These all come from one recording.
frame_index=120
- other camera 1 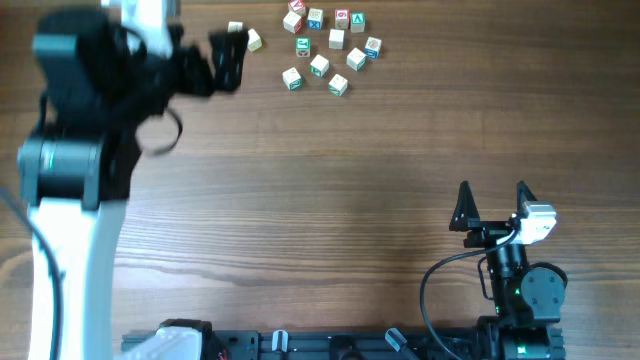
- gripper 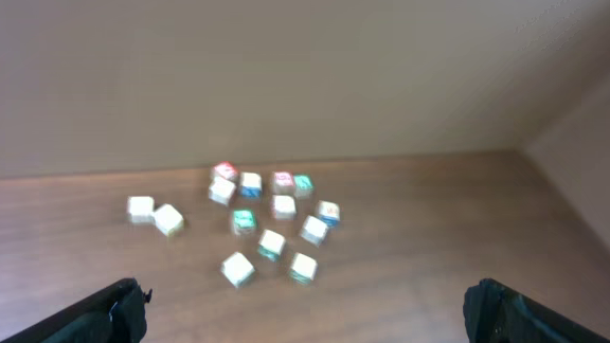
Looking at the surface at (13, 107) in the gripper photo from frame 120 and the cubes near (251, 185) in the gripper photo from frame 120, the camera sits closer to the surface at (13, 107) in the gripper photo from frame 120.
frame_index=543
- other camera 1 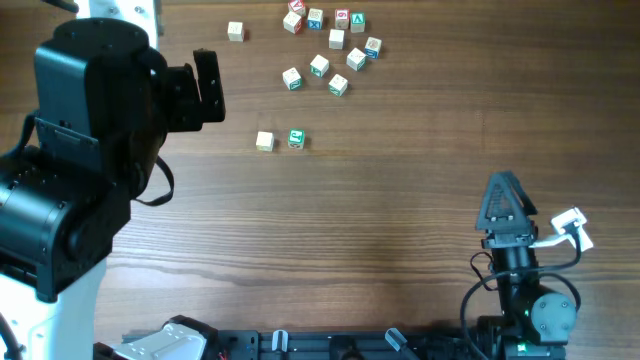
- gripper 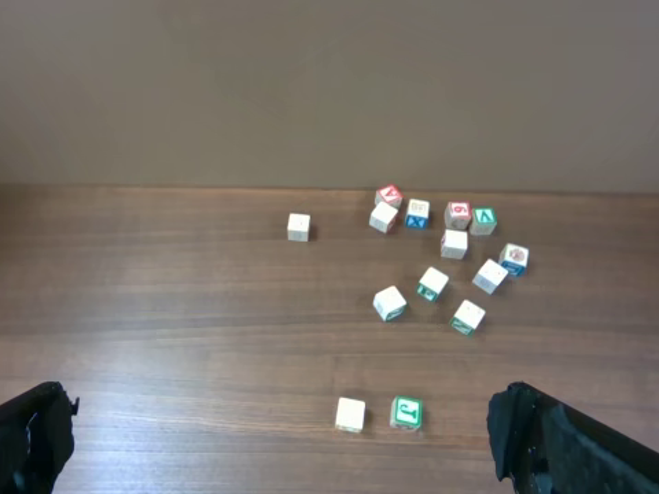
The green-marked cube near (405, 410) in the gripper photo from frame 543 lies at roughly 52.3 cm from the camera.
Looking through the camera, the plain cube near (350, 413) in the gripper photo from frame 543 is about 51.9 cm away.
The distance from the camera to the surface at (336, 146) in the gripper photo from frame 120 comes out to 71.2 cm.
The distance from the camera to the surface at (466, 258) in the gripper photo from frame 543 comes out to 67.4 cm.
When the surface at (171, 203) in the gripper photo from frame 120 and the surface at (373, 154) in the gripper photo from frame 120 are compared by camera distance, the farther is the surface at (373, 154) in the gripper photo from frame 120.
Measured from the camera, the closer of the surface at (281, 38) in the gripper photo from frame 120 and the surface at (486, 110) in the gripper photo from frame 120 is the surface at (281, 38) in the gripper photo from frame 120.
